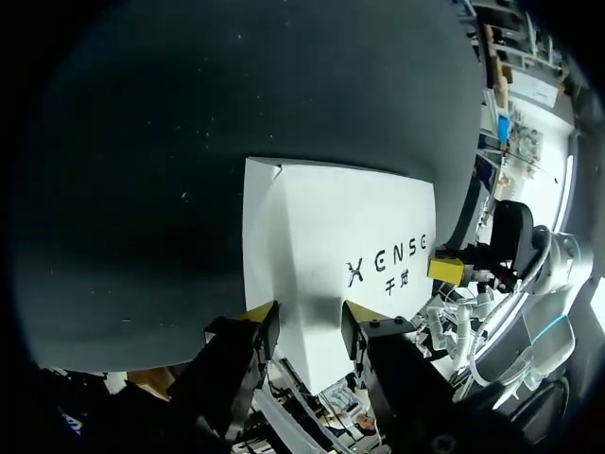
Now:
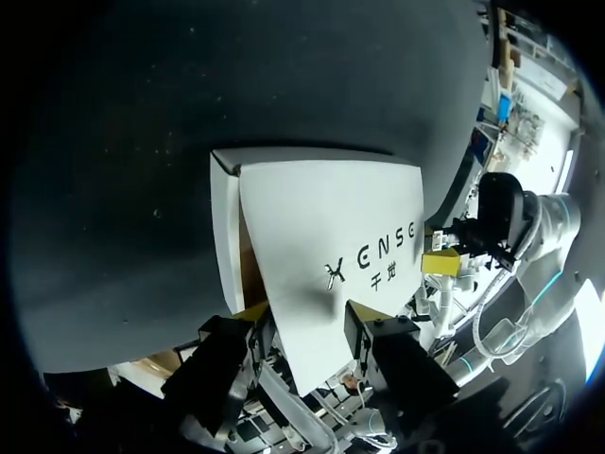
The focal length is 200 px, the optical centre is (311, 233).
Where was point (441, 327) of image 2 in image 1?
[460, 359]
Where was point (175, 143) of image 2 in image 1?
[218, 137]
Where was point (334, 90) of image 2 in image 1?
[353, 109]
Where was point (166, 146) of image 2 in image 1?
[209, 138]
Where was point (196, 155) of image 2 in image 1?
[235, 152]
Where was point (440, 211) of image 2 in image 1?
[453, 242]
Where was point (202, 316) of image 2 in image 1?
hidden
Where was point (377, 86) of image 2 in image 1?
[389, 108]
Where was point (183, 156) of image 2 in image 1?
[224, 151]
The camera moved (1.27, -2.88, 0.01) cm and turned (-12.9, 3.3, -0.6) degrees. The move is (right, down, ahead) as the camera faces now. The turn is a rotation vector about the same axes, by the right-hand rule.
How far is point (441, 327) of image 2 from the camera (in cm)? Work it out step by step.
Same point in image 1: (460, 359)
Lens distortion: too large to triangulate
Depth by eye ≈ 105.4 cm
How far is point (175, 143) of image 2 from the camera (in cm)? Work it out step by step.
Same point in image 1: (218, 137)
Lens distortion: too large to triangulate
Depth by eye ≈ 7.9 cm
